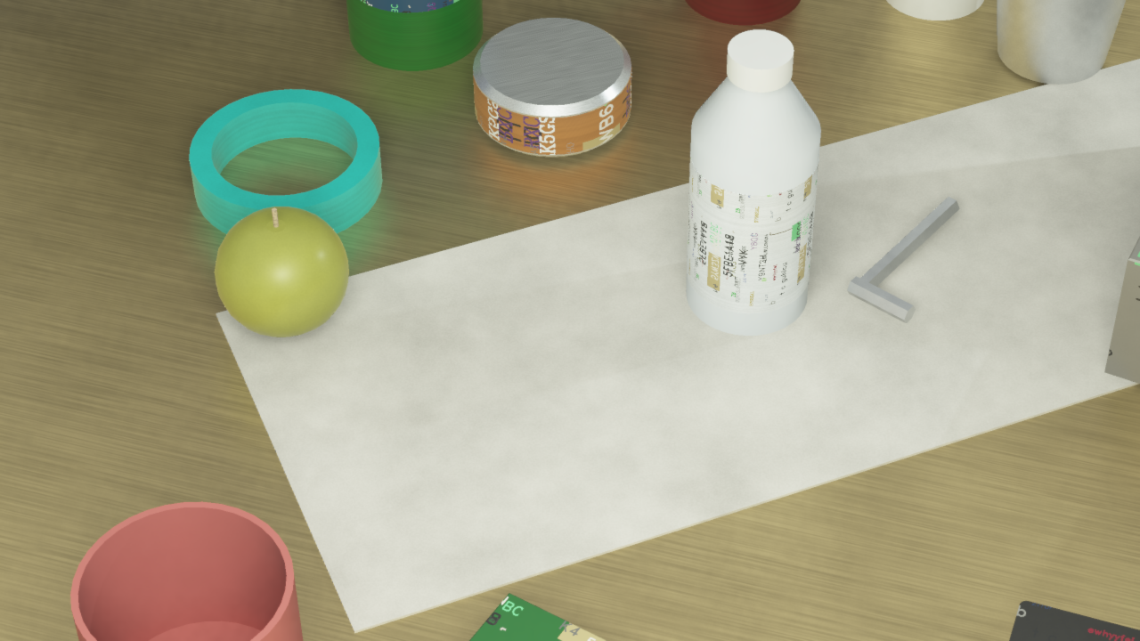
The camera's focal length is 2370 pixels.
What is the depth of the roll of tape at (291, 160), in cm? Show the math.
Physical span ~ 9.9 cm
Edge pixels: (190, 162), (380, 160)
Span in pixels = sqrt((380 - 190)**2 + (162 - 160)**2) = 190 px
Depth = focal length * physical span / span in pixels = 2370 * 9.9 / 190 = 123.5 cm
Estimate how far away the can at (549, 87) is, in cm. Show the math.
Physical span ~ 8.3 cm
Edge pixels: (474, 87), (631, 87)
Span in pixels = 631 - 474 = 157 px
Depth = focal length * physical span / span in pixels = 2370 * 8.3 / 157 = 125.3 cm
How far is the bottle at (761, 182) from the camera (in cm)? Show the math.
Physical span ~ 6.0 cm
Edge pixels: (689, 179), (816, 185)
Span in pixels = sqrt((816 - 689)**2 + (185 - 179)**2) = 127 px
Depth = focal length * physical span / span in pixels = 2370 * 6.0 / 127 = 112.0 cm
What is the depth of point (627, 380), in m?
1.14
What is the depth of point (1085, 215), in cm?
122.0
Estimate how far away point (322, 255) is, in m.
1.13
